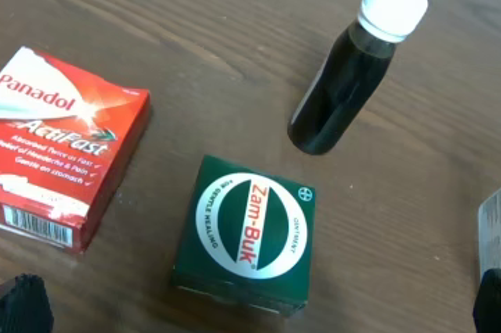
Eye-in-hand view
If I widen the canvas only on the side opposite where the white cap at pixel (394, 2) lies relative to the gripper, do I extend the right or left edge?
left

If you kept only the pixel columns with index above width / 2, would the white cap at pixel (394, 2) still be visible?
yes

